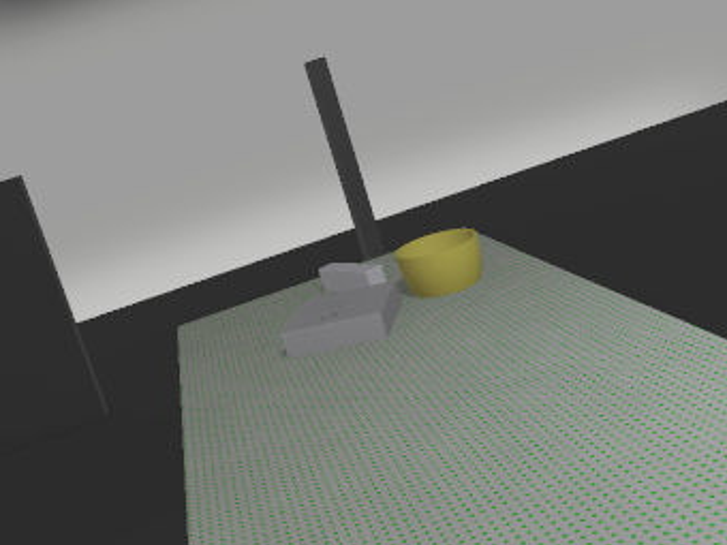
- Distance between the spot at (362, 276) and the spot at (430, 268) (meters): 0.143
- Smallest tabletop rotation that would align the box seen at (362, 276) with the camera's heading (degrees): 34
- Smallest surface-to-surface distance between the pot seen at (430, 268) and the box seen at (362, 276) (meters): 0.045
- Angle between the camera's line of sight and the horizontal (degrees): 15
